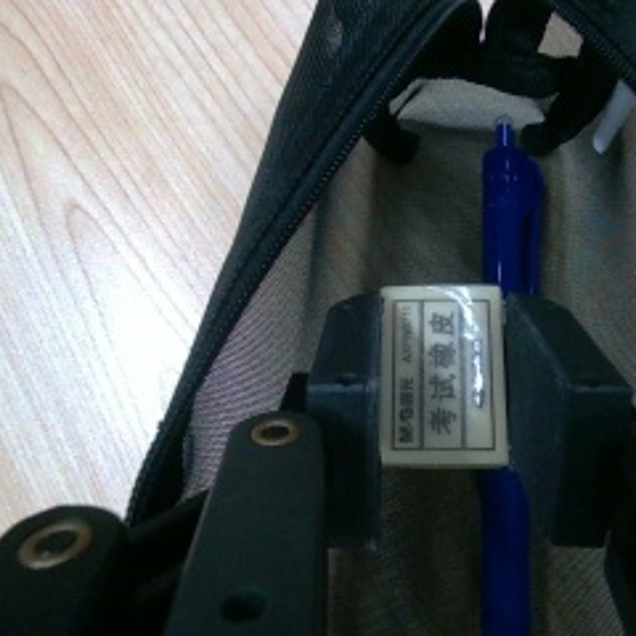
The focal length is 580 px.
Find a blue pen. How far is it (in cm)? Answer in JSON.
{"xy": [512, 178], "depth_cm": 15.7}
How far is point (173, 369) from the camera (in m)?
0.158
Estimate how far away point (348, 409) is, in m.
0.075
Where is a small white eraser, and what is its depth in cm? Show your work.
Pixel: (443, 417)
Edge pixels: (443, 287), (443, 467)
Size in pixels = 467 - 287 = 180 px
True size ~ 3.1 cm
Distance = focal length * true size / size in pixels = 580 * 3.1 / 180 = 10.0 cm
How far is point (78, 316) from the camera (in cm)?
16.3
